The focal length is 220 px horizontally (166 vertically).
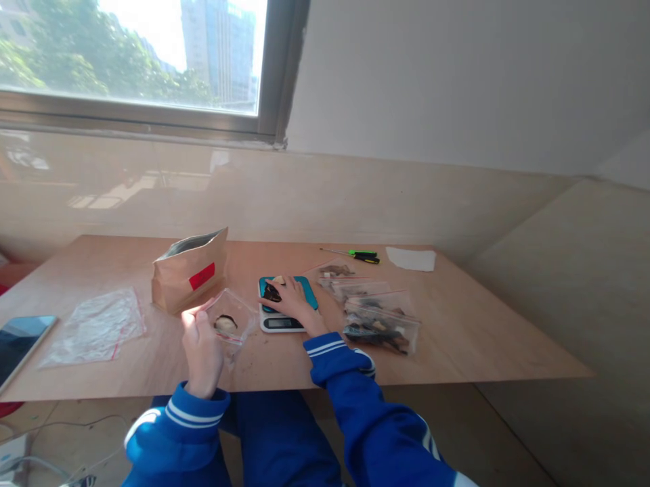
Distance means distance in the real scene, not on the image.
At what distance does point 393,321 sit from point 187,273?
0.45 m

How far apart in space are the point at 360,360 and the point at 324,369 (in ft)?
0.20

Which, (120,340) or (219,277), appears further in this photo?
(219,277)

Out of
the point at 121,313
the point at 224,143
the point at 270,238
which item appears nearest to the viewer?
the point at 121,313

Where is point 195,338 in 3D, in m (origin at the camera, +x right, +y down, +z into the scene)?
(-0.169, 0.169, 0.251)

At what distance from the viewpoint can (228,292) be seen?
34.9 cm

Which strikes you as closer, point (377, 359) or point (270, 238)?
point (377, 359)

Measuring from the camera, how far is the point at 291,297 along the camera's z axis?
1.503 feet

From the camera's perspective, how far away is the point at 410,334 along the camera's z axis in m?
0.50

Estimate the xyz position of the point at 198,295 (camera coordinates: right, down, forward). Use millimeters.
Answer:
(-294, 163, 453)

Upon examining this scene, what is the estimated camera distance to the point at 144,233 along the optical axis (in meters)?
0.57

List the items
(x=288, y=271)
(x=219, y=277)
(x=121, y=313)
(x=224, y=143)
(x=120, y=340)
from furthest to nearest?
1. (x=288, y=271)
2. (x=219, y=277)
3. (x=224, y=143)
4. (x=121, y=313)
5. (x=120, y=340)

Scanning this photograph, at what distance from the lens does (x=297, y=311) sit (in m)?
0.42

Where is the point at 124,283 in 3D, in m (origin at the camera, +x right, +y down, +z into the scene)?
(-0.480, 0.129, 0.423)

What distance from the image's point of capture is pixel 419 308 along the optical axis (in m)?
0.62

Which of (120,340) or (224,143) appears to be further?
(224,143)

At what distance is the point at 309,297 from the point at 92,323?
44.7cm

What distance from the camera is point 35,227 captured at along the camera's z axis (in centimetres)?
49.0

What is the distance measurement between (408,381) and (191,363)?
1.291ft

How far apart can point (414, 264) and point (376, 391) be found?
55.8 centimetres

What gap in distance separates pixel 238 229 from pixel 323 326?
49.1 cm

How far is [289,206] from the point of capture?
0.65 m

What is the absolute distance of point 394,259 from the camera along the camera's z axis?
2.645 feet
